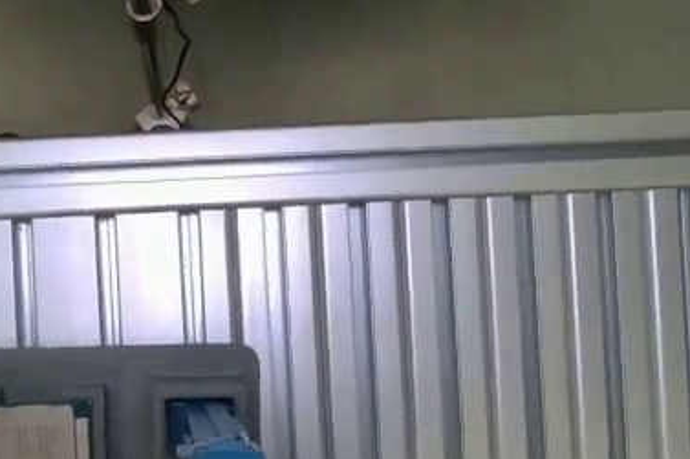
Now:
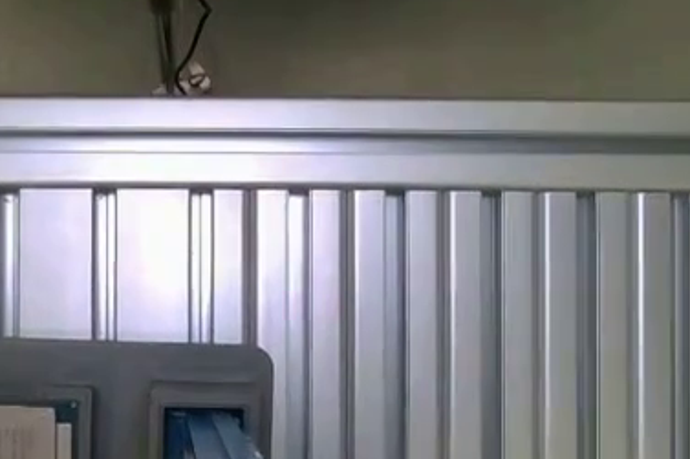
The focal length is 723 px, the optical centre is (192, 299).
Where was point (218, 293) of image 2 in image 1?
[208, 300]
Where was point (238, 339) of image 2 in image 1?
[227, 338]
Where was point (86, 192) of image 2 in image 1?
[89, 219]
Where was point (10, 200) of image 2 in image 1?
[23, 228]
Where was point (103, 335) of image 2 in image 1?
[110, 341]
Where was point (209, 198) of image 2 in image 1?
[196, 218]
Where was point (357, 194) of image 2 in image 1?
[324, 208]
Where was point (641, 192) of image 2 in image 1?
[570, 193]
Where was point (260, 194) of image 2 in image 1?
[240, 212]
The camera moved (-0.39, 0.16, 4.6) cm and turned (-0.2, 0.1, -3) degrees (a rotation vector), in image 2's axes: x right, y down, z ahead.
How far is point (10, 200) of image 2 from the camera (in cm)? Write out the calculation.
Match in image 1: (23, 228)
Lens distortion: small
With the camera's turn undone = (23, 228) rotated by (0.2, -0.1, 3) degrees = (26, 217)
Disparity in y = 217 - 200 = 17 px
Pixels from centre = 217 - 299 = -82 px
Depth = (focal length × move down - pixels from centre × move ahead) / disparity = (723 × 0.16 - (-82) × 4.6) / 17 = (115.68 - (-377.2)) / 17 = 492.88 / 17 = 29.0 cm
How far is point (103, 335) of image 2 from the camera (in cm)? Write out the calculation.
Match in image 1: (110, 341)
Lens distortion: small
With the camera's turn undone = (110, 341) rotated by (0.2, -0.1, 3) degrees = (107, 334)
Disparity in x = 107 - 103 = 4 px, too small to triangulate
Depth ≈ 29.1 cm
